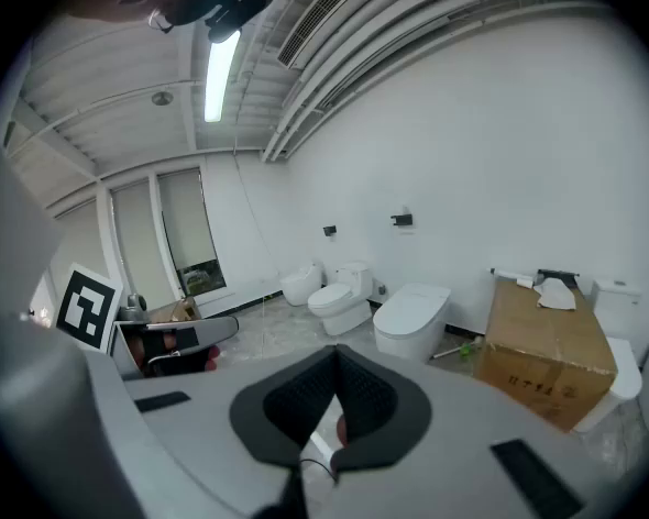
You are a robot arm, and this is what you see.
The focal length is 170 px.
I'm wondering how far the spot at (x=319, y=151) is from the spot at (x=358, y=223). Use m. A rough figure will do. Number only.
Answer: 1.2
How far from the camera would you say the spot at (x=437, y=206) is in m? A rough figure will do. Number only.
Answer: 1.1
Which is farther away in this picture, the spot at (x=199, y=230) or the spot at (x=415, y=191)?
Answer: spot at (x=199, y=230)
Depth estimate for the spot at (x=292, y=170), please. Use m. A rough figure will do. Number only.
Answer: 2.9
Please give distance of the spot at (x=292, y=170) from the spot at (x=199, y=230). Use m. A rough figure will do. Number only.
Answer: 1.9
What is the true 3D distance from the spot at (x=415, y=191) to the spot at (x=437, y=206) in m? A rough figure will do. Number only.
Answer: 0.2
